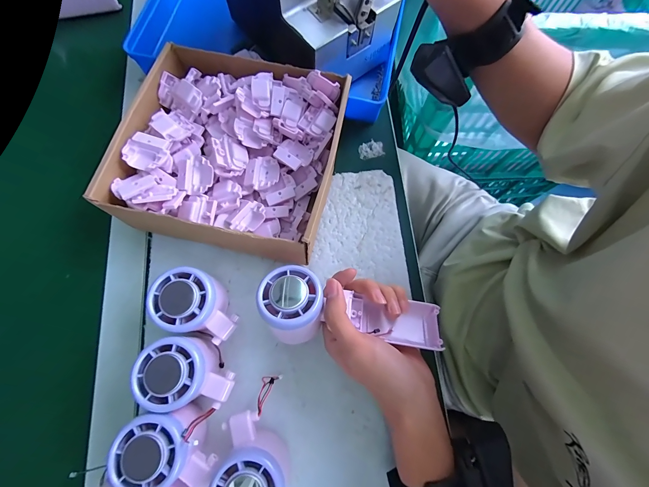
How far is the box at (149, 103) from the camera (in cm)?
30.9
